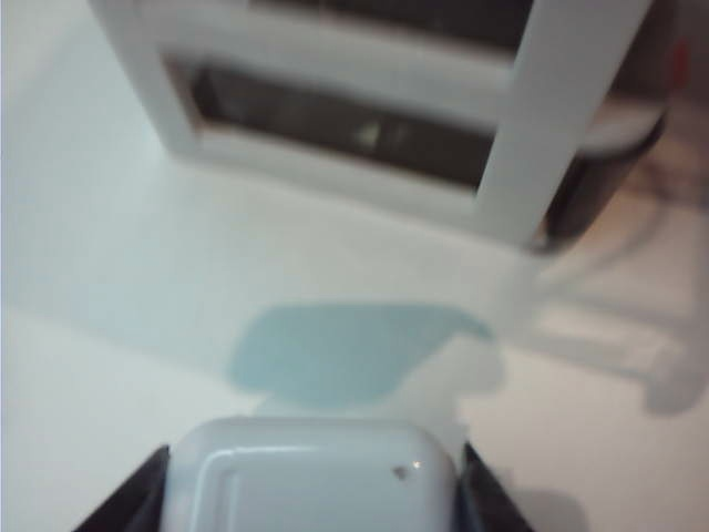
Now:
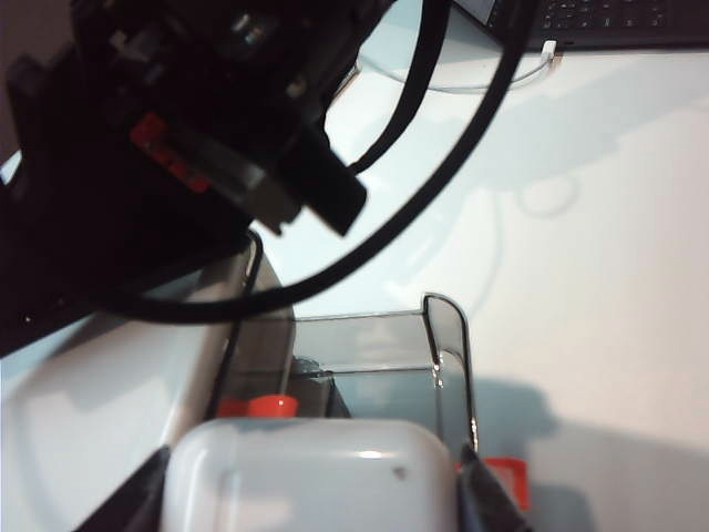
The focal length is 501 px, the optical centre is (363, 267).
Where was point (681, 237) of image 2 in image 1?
out of view
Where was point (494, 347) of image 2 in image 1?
out of view
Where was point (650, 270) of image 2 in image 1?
out of view
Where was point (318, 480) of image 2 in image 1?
moved
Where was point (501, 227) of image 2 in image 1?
out of view
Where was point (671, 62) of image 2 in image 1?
out of view
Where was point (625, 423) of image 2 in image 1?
out of view
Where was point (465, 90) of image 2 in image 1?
out of view
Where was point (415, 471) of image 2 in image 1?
moved
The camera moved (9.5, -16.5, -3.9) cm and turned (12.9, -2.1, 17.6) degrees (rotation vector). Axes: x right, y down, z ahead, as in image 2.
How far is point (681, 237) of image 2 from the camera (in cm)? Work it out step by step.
In image 1: out of view, so can't triangulate
Depth ≈ 30.0 cm
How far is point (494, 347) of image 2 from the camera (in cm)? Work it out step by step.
In image 1: out of view, so can't triangulate
Depth ≈ 28.3 cm
